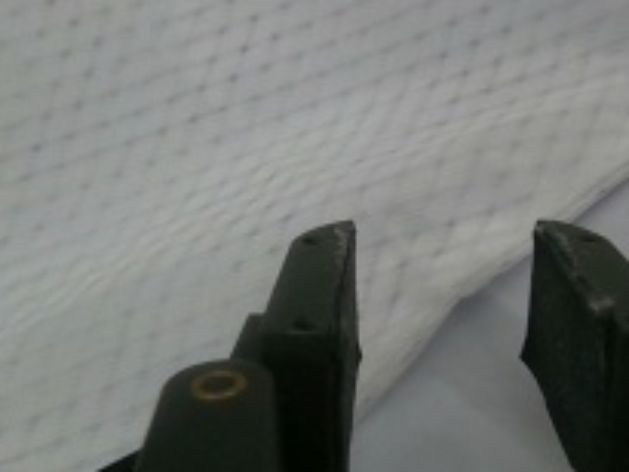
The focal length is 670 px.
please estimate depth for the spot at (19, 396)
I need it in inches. approximately 5.1 inches
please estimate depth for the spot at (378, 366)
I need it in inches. approximately 5.0 inches
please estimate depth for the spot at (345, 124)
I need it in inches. approximately 6.1 inches
